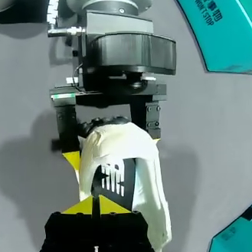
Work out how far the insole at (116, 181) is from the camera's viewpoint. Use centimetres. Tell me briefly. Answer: Approximately 19.3 cm.
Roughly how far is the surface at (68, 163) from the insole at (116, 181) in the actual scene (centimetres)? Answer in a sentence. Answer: The distance is about 7.5 cm.
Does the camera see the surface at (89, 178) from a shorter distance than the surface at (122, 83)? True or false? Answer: true
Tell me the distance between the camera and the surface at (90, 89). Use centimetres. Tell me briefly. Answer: Around 15.8 cm.
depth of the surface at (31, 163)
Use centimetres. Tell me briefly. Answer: Estimated at 19.8 cm.
